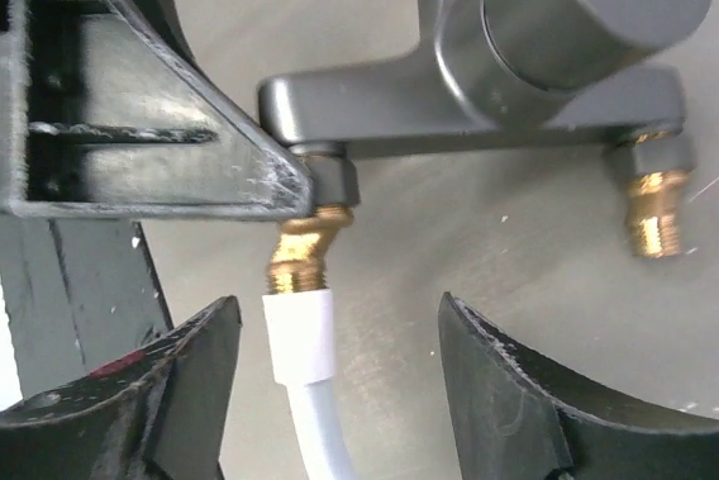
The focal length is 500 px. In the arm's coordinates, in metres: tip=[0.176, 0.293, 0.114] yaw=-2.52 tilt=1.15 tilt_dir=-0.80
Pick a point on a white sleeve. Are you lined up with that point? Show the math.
White sleeve: pixel (300, 333)
Going straight down, the gripper lands at: (407, 332)
Error right in the image ~ -0.015 m
Error up in the image ~ -0.007 m
Image right, in the arm's axes = (cos(yaw), sin(yaw)) = (cos(-2.52), sin(-2.52)) = (-0.813, -0.582)
Image up, in the arm's axes = (-sin(yaw), cos(yaw)) = (0.582, -0.813)
Move = error right * image right + error up * image up = -0.015 * (-0.813, -0.582) + (-0.007) * (0.582, -0.813) = (0.008, 0.014) m
Target = tip + move = (0.176, 0.293) + (0.008, 0.014) = (0.184, 0.307) m
Distance to move = sqrt(0.008**2 + 0.014**2) = 0.016 m
Lined up (within 0.02 m)? 0.016 < 0.02, so yes
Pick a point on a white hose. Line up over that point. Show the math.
White hose: pixel (328, 467)
Going straight down, the gripper lands at: (407, 332)
Error right in the image ~ -0.010 m
Error up in the image ~ -0.048 m
Image right, in the arm's axes = (cos(yaw), sin(yaw)) = (cos(-2.52), sin(-2.52)) = (-0.813, -0.582)
Image up, in the arm's axes = (-sin(yaw), cos(yaw)) = (0.582, -0.813)
Move = error right * image right + error up * image up = -0.010 * (-0.813, -0.582) + (-0.048) * (0.582, -0.813) = (-0.020, 0.045) m
Target = tip + move = (0.176, 0.293) + (-0.020, 0.045) = (0.156, 0.338) m
Distance to move = sqrt((-0.020)**2 + 0.045**2) = 0.049 m
Already lined up (within 0.02 m)? 0.049 >= 0.02, so no
